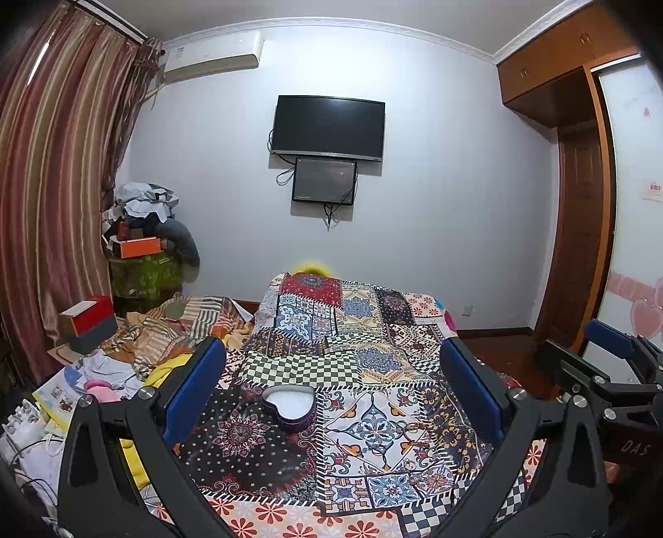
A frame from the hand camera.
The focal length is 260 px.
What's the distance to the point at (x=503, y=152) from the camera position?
1.56 metres.

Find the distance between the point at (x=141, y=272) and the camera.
1.26 metres.

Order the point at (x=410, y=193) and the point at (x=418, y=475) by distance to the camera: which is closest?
The point at (x=418, y=475).

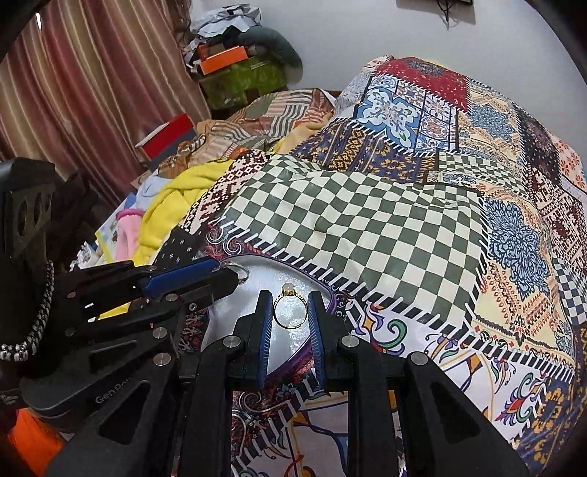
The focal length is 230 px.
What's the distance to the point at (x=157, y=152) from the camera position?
0.85 metres.

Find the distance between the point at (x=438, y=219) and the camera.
0.16 metres.

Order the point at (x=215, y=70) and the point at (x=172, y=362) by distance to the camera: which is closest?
The point at (x=172, y=362).

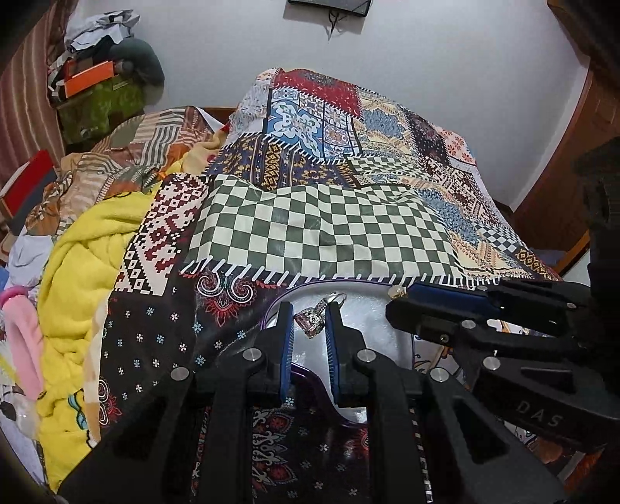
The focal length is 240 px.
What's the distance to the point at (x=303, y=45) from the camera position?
0.91 metres.

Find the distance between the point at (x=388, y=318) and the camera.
0.12 metres.

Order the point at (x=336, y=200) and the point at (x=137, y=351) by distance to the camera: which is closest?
The point at (x=137, y=351).

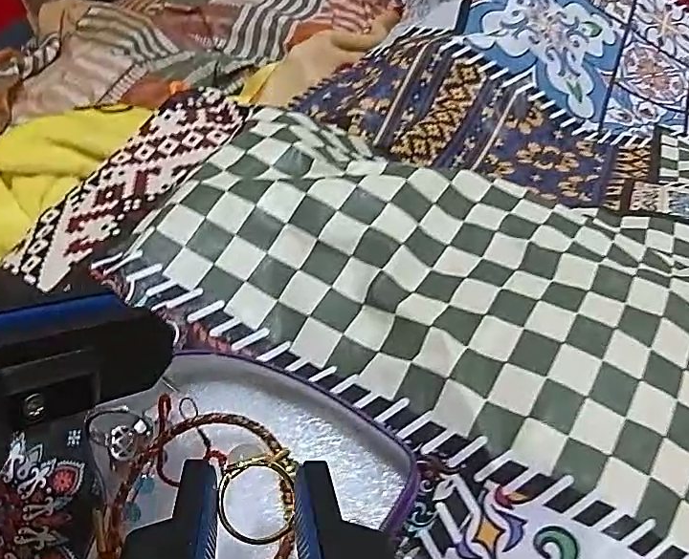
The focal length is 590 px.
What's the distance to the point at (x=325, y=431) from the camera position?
0.16 metres.

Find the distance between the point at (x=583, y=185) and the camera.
0.33 metres.

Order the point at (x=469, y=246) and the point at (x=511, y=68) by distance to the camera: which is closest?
The point at (x=469, y=246).

